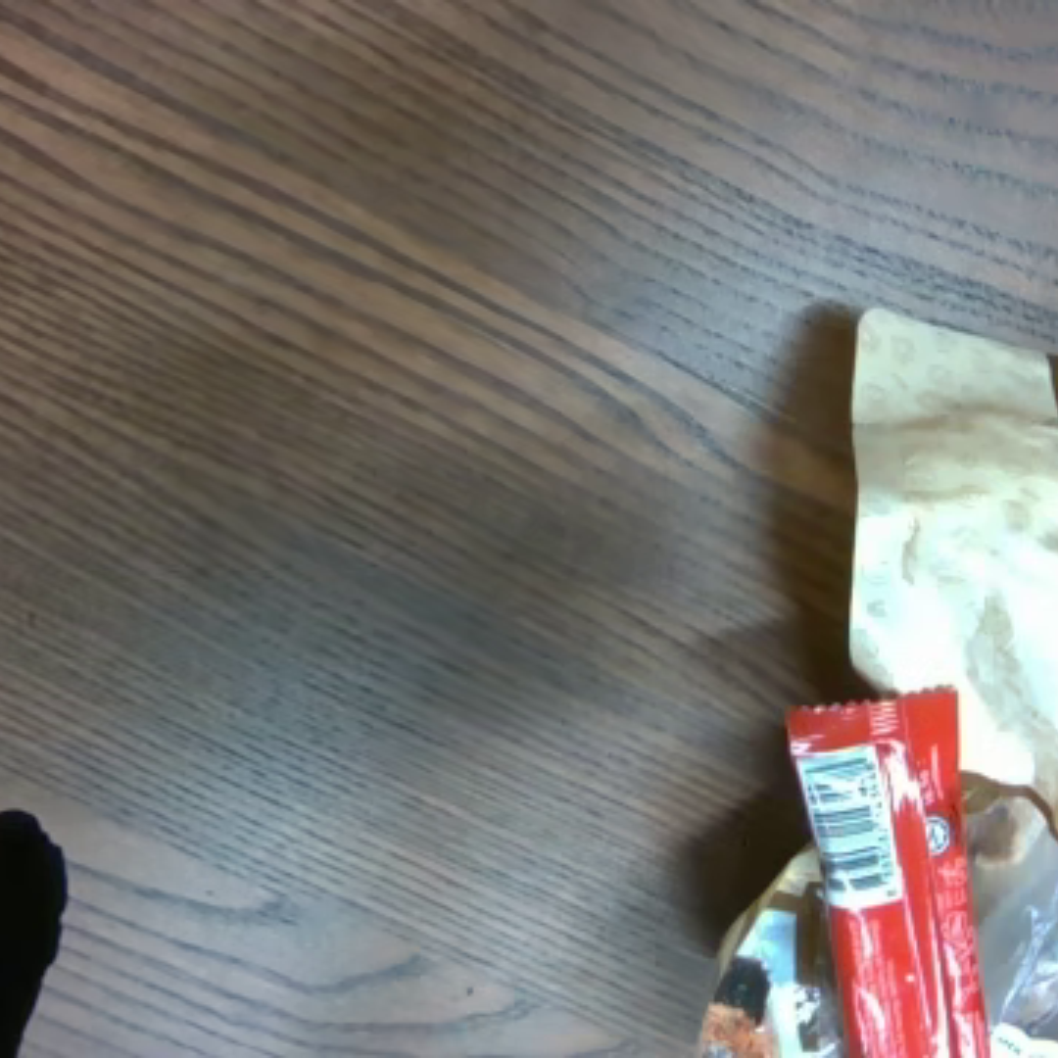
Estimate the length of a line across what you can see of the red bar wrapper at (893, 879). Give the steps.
Real span ~ 2.8 cm
Edge pixels: (826, 886), (964, 873)
Span in pixels = sqrt((964 - 826)**2 + (886 - 873)**2) = 139 px
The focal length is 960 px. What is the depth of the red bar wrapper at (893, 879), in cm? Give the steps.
Depth = focal length * real span / span in pixels = 960 * 2.8 / 139 = 19.3 cm
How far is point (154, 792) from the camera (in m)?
0.233
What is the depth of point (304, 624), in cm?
22.5
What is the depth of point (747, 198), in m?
0.207
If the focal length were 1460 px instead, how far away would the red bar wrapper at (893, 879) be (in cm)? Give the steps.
Depth = focal length * real span / span in pixels = 1460 * 2.8 / 139 = 29.4 cm
